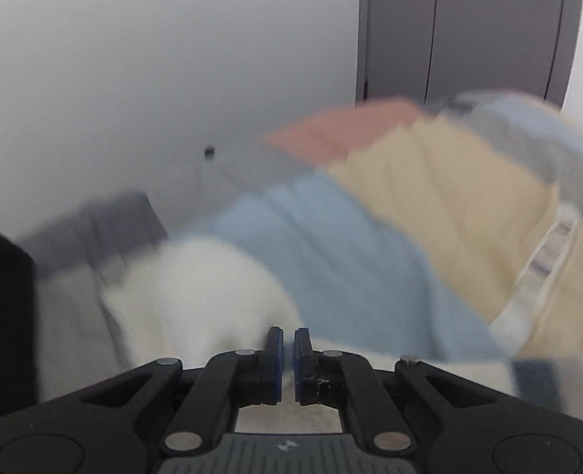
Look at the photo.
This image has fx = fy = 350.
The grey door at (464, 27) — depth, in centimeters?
Approx. 96.0 centimeters
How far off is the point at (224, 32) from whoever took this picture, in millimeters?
Approx. 1087 millimeters
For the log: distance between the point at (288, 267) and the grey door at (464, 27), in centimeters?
Approx. 118.6 centimeters
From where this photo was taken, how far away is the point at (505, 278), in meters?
Approx. 0.246 meters
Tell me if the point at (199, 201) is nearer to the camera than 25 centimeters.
No
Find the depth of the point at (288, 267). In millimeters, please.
Approx. 260 millimeters
